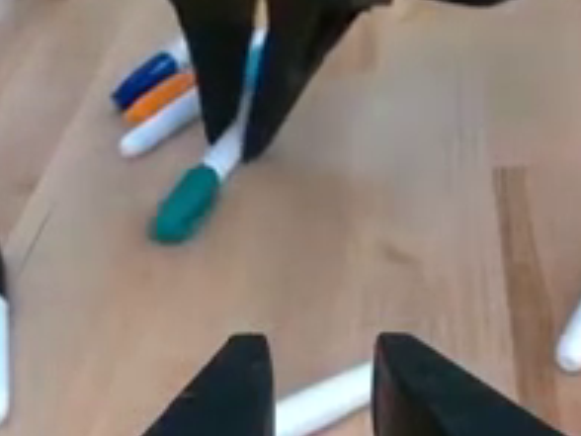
Which is the closer of the two, the surface at 422,354 or the surface at 99,268?
Answer:
surface at 422,354
Find the real distance, not the image one, between the surface at 99,268 and the surface at 422,354. (in cm) No need to be exact. Number only.
Answer:
25
How far back from the lens is the surface at 558,253? (in cm) No need to be exact. Number only.
Answer:
31
Please compare the surface at 274,345 and the surface at 380,105 and say which is nearer to the camera.
Answer:
surface at 274,345
Given the surface at 380,60 and the surface at 155,229, return the one farther from the camera.
Answer:
surface at 380,60
how far apart the surface at 274,345 and the surface at 558,253
(in cm) No need to be exact. Number only.
Answer:
10
Estimate the real-world distance between the surface at 155,229 and the surface at 380,105. (in cm) No need to be exact. Number only.
Answer:
12
